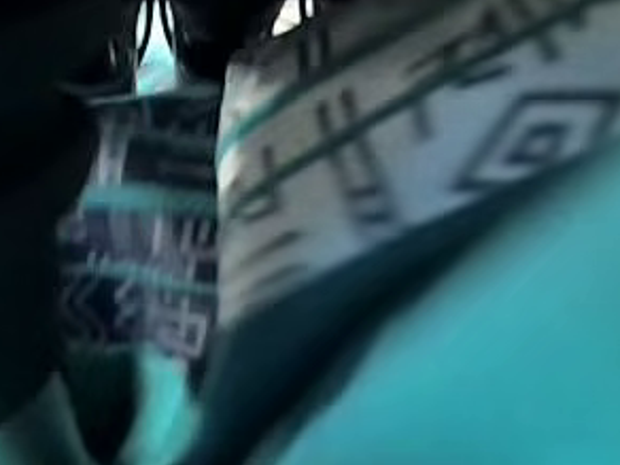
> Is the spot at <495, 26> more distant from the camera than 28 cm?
No
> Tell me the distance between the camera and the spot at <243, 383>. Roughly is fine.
7 cm
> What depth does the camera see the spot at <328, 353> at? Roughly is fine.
7 cm
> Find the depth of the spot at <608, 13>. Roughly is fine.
12 cm
